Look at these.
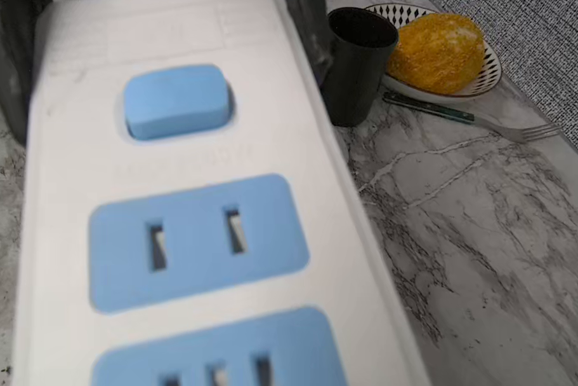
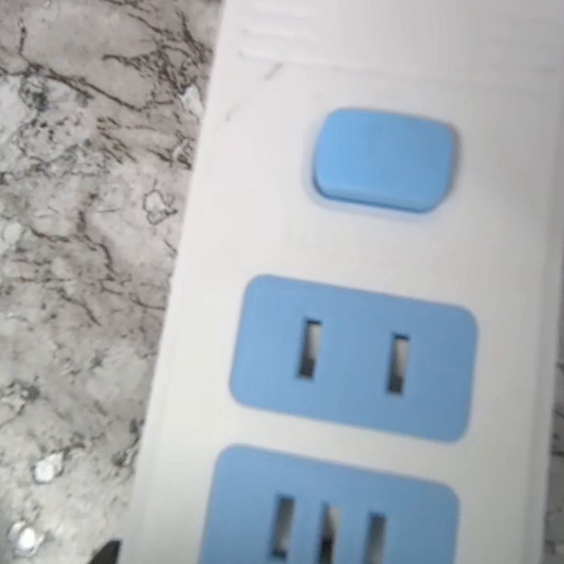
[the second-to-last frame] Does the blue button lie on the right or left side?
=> left
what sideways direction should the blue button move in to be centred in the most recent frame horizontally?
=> left
